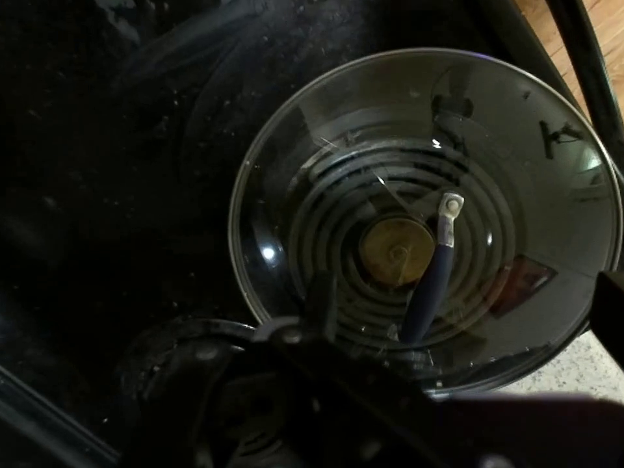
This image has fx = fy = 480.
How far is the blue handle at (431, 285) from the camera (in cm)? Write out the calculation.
True span: about 7.2 cm
Edge pixels: (407, 344), (449, 246)
Apparent span = sqrt((449 - 407)^2 + (344 - 246)^2) = 107 px
Depth = focal length * true span / apparent span = 480 * 7.2 / 107 = 32.3 cm
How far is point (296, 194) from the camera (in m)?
0.37
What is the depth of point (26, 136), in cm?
36.6
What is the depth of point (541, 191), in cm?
37.3
